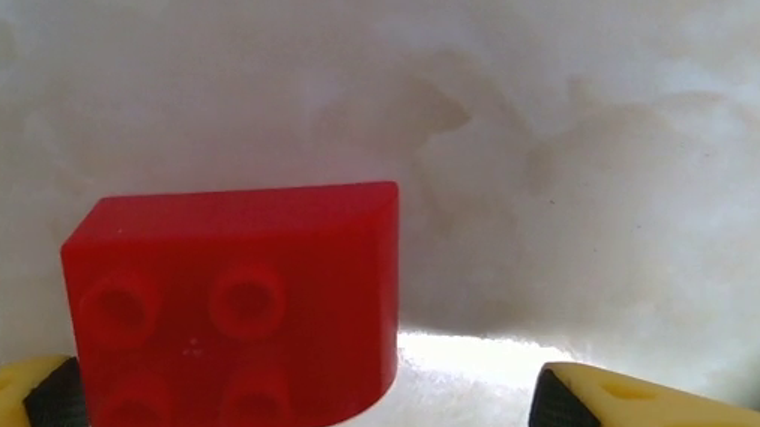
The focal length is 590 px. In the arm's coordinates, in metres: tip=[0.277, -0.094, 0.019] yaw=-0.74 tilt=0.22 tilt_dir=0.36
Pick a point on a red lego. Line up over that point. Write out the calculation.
Red lego: pixel (234, 313)
Spot straight below the gripper: (308, 387)
Error right in the picture: about -0.011 m
Error up in the picture: about 0.020 m
Picture right, in the arm's axes = (cos(yaw), sin(yaw)) = (cos(-0.74), sin(-0.74)) = (0.738, -0.674)
Picture up, in the arm's axes = (-sin(yaw), cos(yaw)) = (0.674, 0.738)
Move = error right * picture right + error up * picture up = -0.011 * (0.738, -0.674) + 0.020 * (0.674, 0.738) = (0.005, 0.022) m
New position = tip + move = (0.277, -0.094) + (0.005, 0.022) = (0.282, -0.072) m
Length of the move = sqrt(0.005^2 + 0.022^2) = 0.023 m
Lined up to begin with (within 0.02 m)? 0.023 >= 0.02, so no
